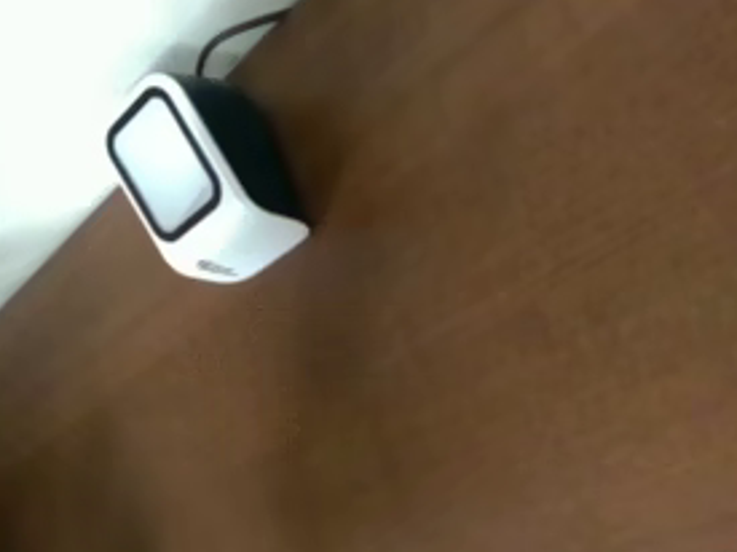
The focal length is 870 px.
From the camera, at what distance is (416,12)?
502 millimetres

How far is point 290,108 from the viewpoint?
574mm

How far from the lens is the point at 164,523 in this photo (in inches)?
26.31

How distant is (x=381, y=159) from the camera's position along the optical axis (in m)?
0.520

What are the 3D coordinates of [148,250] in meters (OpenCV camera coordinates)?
(-0.174, -0.020, 0.681)

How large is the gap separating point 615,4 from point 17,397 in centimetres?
66.3

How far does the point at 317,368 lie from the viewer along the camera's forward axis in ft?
1.830

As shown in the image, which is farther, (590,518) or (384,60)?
(384,60)

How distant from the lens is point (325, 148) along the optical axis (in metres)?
0.551

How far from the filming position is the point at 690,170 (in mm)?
399

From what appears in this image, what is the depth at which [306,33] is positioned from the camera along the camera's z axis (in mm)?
561

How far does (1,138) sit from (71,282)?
0.195m

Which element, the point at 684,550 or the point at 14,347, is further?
the point at 14,347

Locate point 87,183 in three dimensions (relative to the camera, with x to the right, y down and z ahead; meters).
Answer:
(-0.229, -0.075, 0.697)

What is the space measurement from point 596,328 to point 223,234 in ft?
0.750

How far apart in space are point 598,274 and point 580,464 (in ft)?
0.311

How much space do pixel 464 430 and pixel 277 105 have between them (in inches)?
9.84

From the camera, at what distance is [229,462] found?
616mm

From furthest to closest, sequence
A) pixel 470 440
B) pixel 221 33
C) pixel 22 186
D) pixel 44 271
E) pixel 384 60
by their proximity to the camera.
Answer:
pixel 44 271
pixel 22 186
pixel 221 33
pixel 384 60
pixel 470 440

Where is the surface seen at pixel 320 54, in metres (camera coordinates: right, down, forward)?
(-0.031, -0.142, 0.554)

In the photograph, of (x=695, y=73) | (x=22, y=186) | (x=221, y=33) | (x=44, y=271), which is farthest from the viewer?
(x=44, y=271)

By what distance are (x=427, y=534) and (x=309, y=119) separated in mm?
267

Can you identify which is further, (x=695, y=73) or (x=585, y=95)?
(x=585, y=95)
